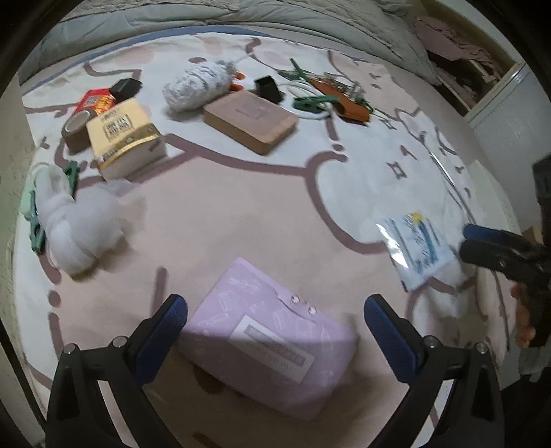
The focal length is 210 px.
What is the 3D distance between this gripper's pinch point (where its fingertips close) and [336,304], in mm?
44

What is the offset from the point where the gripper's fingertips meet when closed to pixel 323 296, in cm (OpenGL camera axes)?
(3.3, -0.4, -0.2)

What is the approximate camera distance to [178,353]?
0.318 feet

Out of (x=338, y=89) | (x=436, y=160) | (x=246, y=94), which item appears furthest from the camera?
(x=436, y=160)

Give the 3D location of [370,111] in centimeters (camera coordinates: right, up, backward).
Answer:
(14.5, 18.6, -25.3)

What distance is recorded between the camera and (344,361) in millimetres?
117

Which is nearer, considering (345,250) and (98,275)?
(98,275)

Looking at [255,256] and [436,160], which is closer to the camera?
[255,256]

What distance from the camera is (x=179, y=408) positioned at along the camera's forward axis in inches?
3.27

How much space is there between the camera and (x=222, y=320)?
0.361 feet

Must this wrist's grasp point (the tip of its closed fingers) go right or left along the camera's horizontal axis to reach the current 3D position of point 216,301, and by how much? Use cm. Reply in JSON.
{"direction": "left", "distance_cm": 3.2}

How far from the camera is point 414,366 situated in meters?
0.05

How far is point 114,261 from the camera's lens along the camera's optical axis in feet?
0.35

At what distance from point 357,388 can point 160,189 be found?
0.645 feet

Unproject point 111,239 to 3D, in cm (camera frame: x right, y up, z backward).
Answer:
(-9.2, -0.2, -9.5)

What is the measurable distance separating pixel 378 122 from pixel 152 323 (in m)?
0.35

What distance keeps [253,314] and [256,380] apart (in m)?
0.04

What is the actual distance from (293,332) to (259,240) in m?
0.06

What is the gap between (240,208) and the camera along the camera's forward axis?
0.14 metres

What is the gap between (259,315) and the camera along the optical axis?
0.12 meters

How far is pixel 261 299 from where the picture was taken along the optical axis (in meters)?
0.12

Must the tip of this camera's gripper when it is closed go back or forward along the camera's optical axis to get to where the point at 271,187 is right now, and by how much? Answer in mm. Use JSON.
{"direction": "forward", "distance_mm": 26}

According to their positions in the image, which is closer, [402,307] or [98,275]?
[98,275]

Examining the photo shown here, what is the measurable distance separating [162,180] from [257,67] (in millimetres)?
223

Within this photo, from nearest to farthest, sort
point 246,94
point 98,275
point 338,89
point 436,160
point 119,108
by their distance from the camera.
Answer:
point 98,275 < point 119,108 < point 246,94 < point 338,89 < point 436,160

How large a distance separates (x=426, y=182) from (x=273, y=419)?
0.32 meters

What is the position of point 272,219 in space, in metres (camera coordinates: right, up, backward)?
(-0.001, 0.012, -0.146)
